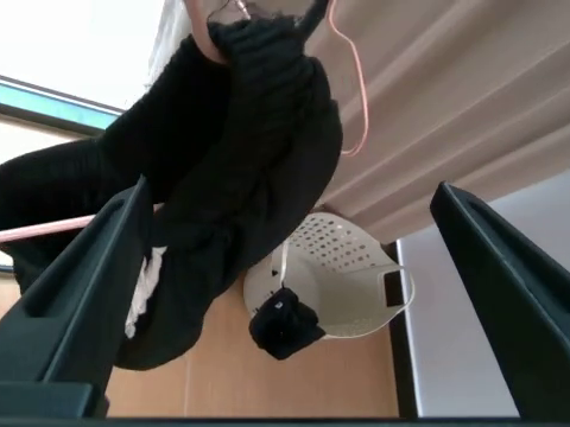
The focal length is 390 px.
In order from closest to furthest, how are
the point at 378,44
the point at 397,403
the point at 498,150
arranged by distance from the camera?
1. the point at 378,44
2. the point at 498,150
3. the point at 397,403

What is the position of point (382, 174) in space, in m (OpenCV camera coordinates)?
(0.261, -0.105, 1.047)

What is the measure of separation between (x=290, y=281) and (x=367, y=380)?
0.48 m

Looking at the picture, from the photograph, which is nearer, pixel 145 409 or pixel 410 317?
pixel 145 409

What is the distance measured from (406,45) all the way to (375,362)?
1.22 meters

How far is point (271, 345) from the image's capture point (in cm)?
100.8

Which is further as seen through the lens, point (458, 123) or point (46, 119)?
point (46, 119)

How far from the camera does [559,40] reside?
65.0 centimetres

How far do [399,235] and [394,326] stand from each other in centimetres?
37.8

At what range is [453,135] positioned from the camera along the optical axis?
89.7 centimetres

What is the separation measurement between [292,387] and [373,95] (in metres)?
0.99

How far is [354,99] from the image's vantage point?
79.2cm

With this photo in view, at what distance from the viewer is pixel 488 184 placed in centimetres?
116.7

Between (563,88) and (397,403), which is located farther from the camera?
(397,403)

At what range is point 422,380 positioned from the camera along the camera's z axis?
143.0 cm

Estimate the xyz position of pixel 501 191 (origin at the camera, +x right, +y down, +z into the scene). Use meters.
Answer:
(0.663, -0.068, 1.203)

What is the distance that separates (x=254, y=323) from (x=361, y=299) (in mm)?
432

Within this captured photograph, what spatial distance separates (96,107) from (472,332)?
145.8 centimetres

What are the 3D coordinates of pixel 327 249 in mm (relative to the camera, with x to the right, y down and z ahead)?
(147, 129, 1380)

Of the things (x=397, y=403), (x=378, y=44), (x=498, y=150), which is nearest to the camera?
(x=378, y=44)

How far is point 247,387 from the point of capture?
1214 millimetres

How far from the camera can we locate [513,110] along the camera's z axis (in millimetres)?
821

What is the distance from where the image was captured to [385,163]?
0.99 m
